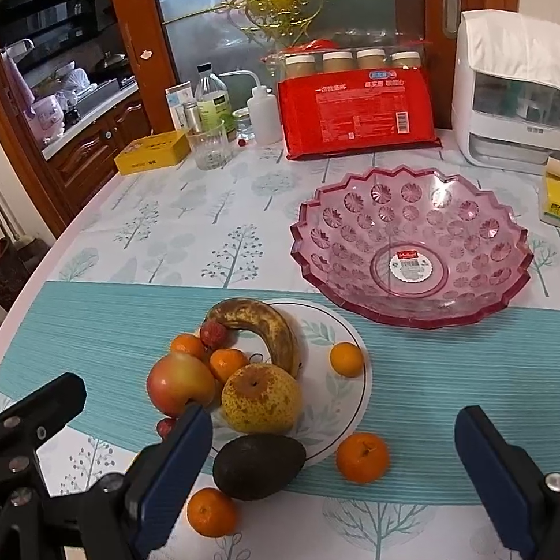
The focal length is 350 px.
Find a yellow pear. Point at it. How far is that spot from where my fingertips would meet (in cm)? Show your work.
Where the fingertips would meet: at (336, 409), depth ≈ 12.9 cm
Yellow pear: at (261, 399), depth ≈ 28.6 cm
Forward = object depth − fingertip depth = 28.6 − 12.9 = 15.7 cm
Right of the fingertips ≈ -6.1 cm
Down from the fingertips ≈ 3.7 cm
Straight-line distance = √(forward² + right² + down²) = √(15.7² + (-6.1)² + 3.7²) = 17.2 cm
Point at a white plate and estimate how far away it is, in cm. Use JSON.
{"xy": [332, 412], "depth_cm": 33.5}
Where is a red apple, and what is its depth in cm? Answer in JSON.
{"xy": [179, 382], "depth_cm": 29.9}
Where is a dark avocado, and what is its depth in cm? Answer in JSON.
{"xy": [258, 466], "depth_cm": 26.1}
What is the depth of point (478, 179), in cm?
55.9
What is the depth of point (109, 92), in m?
1.324
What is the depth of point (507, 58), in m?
0.390
